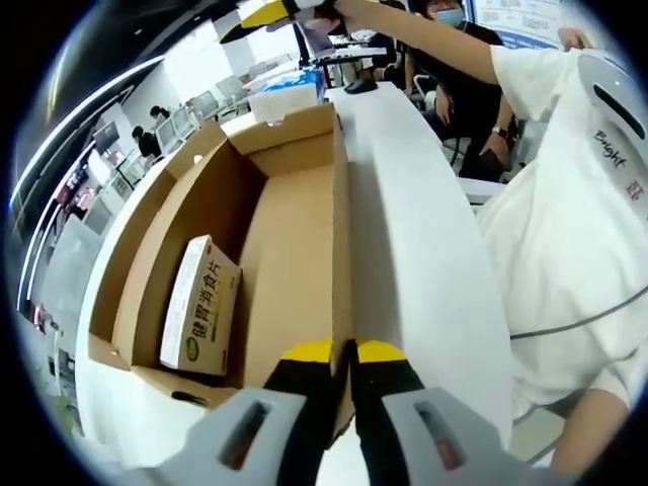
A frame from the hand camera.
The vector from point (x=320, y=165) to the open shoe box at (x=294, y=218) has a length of 10 cm.
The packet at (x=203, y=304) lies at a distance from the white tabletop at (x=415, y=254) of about 20 cm.
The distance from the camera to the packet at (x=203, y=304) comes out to 15 cm.
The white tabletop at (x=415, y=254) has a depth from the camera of 19 cm.
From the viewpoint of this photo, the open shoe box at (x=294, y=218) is 24 cm away.
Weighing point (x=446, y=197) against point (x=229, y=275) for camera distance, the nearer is point (x=229, y=275).
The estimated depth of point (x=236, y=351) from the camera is 17 cm.
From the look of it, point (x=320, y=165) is 29 cm from the camera.
